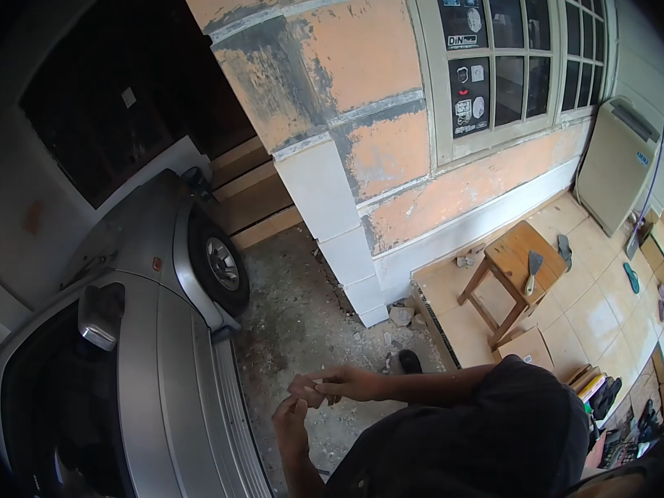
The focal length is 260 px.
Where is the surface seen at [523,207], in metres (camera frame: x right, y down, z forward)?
(1.215, -0.264, 1.266)

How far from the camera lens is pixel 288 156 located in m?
0.598

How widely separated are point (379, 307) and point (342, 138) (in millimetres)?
963

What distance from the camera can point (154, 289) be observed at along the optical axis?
932 mm

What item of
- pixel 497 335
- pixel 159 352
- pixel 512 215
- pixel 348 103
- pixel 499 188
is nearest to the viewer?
pixel 348 103

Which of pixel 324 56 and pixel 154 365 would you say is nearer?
pixel 324 56

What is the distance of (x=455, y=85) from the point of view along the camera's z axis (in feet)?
2.057

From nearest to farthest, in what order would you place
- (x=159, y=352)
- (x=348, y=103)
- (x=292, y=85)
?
(x=292, y=85)
(x=348, y=103)
(x=159, y=352)

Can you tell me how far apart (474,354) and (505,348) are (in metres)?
0.171

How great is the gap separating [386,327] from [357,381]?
119.3 cm

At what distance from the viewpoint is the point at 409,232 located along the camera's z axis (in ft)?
3.533

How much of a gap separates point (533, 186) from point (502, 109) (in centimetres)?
50.1

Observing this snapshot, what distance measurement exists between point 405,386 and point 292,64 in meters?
0.664

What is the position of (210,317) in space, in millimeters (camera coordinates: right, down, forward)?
(-693, 390, 1293)

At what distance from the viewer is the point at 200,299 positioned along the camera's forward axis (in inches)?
48.36

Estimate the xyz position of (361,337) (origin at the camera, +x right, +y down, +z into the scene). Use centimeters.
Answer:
(18.7, 56.2, 155.2)

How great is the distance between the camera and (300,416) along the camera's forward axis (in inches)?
15.16

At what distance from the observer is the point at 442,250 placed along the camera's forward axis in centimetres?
128.0

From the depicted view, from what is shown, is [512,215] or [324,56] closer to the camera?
[324,56]

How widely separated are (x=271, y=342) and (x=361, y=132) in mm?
1506

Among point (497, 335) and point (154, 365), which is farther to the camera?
point (497, 335)

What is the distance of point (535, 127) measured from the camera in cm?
80.0

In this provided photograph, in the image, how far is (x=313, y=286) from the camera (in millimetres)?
1844
